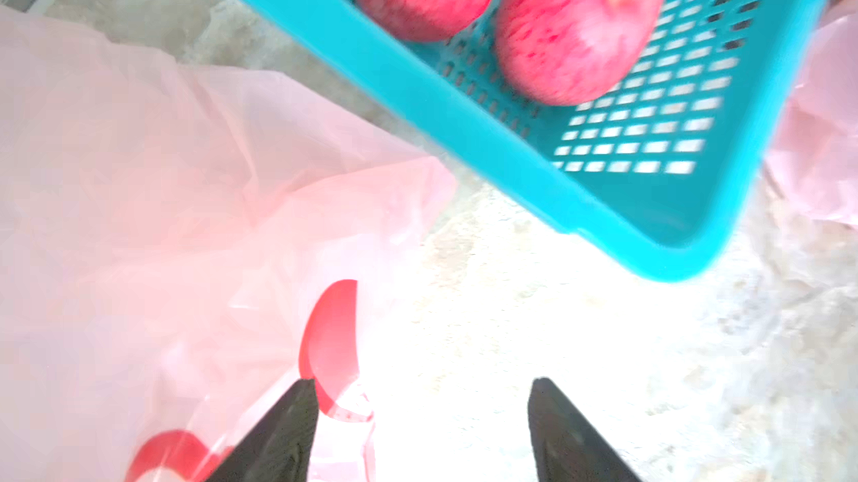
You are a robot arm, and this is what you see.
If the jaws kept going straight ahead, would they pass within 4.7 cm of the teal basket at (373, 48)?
No.
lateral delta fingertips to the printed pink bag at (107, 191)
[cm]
15.0 cm to the left.
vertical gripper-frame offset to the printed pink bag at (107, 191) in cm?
1.6 cm up.
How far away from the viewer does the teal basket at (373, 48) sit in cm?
9.5 cm.
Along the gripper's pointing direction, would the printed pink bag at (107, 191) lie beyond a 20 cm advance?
No.
